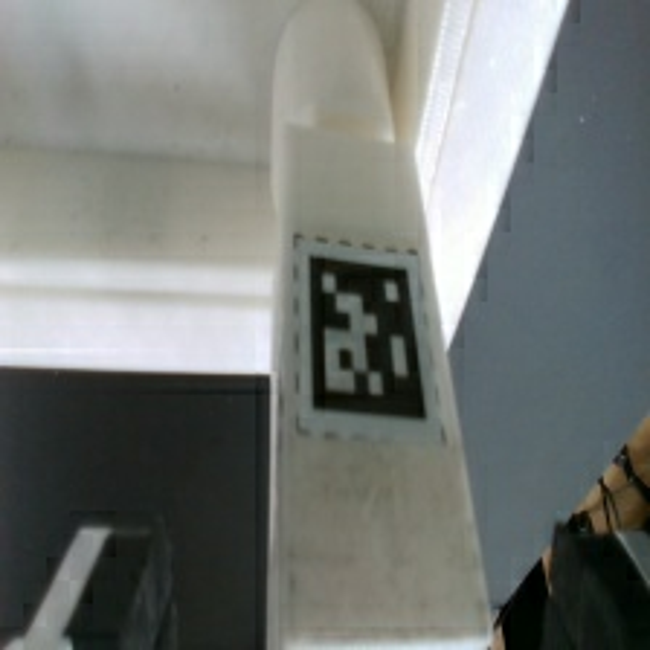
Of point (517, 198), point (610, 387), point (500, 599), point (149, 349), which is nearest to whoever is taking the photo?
point (149, 349)

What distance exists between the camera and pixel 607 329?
0.211 meters

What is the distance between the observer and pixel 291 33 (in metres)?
0.125

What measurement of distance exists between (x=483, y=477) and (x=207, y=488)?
6.20 inches

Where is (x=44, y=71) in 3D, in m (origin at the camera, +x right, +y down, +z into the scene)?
(-0.080, -0.039, 0.128)

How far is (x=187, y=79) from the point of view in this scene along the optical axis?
133 millimetres

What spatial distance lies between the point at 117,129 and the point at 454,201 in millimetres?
100

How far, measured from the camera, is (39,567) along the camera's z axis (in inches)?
10.99

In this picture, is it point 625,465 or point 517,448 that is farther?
point 625,465

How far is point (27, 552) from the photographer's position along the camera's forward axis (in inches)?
10.59

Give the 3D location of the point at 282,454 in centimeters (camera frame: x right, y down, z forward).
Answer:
(-0.8, 1.2, 7.4)

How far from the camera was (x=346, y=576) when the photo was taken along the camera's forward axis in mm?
68

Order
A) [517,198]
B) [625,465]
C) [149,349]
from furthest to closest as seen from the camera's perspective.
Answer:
[625,465] → [517,198] → [149,349]

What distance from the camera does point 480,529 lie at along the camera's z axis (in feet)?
0.996

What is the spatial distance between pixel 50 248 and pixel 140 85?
0.117 ft

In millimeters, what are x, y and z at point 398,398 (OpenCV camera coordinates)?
(12, 8, 81)

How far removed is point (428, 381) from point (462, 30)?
49mm

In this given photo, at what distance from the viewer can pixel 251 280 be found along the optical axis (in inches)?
5.32

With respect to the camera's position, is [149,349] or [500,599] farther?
[500,599]

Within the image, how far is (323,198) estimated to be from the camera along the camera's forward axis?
0.321 ft

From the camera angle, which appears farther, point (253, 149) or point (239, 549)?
point (239, 549)

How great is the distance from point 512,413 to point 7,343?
8.54 inches

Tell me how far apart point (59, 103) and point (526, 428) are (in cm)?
22.6
